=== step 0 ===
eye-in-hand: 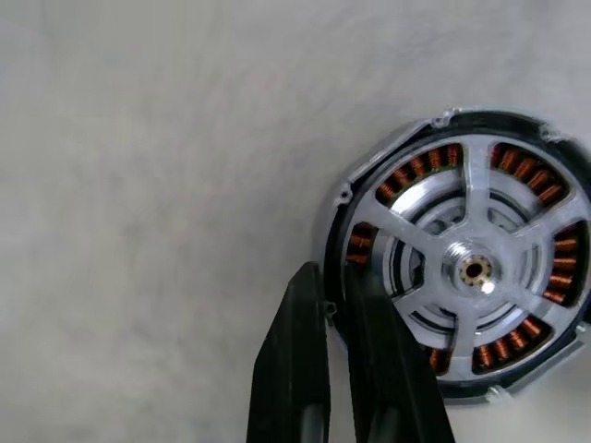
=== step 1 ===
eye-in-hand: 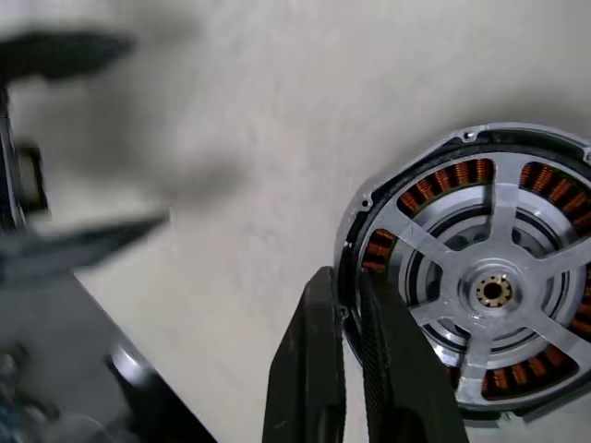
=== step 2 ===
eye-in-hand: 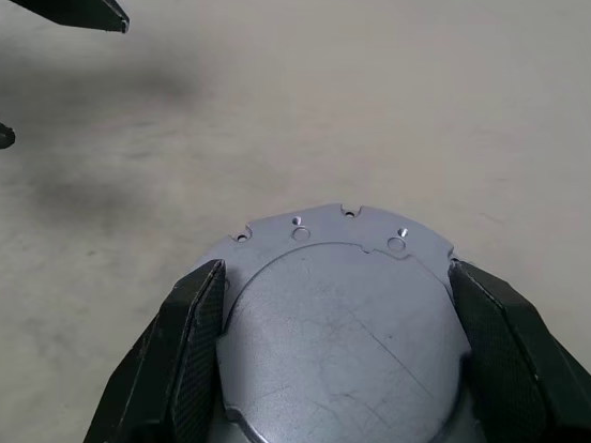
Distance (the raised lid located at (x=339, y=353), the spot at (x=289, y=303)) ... 0.6 inches.
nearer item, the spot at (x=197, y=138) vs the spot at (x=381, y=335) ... The spot at (x=381, y=335).
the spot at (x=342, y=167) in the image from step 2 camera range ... 6.4 inches.
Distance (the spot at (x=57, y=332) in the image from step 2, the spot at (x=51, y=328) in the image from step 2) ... 0.1 inches.
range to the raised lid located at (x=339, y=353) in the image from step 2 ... 3.5 inches.
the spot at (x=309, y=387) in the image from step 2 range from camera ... 3.3 inches.
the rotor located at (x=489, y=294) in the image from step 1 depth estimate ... 3.5 inches.
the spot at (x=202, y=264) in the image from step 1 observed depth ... 7.2 inches.
